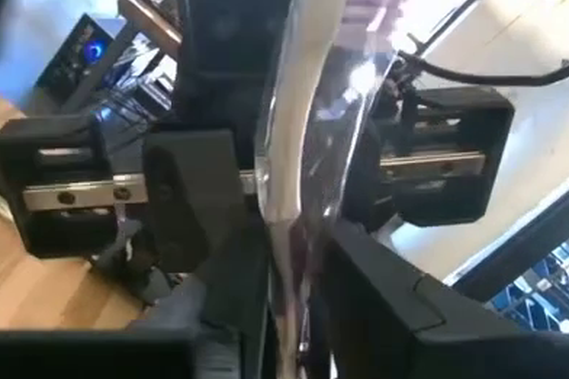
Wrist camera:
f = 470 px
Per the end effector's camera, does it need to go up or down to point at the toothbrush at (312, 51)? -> Up
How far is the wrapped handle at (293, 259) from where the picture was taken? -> ~9.7 cm
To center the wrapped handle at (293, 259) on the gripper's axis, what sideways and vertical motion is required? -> Left 0.2 cm / down 0.0 cm
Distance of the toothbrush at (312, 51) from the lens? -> ~8.1 cm
